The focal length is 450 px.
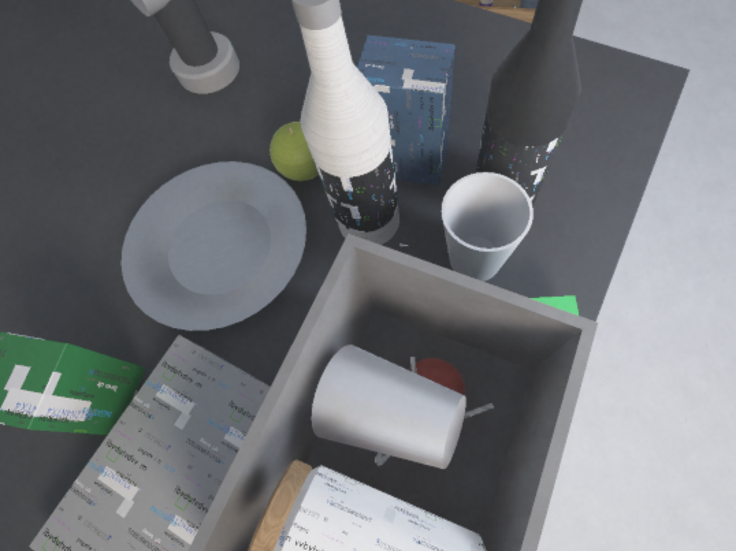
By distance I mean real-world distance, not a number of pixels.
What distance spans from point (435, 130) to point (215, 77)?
358 mm

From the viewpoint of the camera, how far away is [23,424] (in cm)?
39.2

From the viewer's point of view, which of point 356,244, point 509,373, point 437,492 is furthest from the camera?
point 509,373

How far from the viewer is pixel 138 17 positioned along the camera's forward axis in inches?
29.68

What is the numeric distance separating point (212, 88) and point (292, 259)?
0.310 meters

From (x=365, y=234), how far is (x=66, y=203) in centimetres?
41.6

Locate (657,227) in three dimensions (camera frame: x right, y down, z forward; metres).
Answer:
(0.799, -0.132, 1.202)

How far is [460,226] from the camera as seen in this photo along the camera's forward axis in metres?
0.506

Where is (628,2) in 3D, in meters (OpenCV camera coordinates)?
(0.910, -0.954, 1.518)

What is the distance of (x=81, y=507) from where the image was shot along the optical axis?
1.466ft

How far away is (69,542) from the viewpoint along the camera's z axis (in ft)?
1.433

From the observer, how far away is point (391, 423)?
1.099ft

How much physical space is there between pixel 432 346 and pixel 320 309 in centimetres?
18.8

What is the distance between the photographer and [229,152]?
2.064 ft

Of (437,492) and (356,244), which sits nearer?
(356,244)

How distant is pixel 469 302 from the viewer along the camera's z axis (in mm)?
366
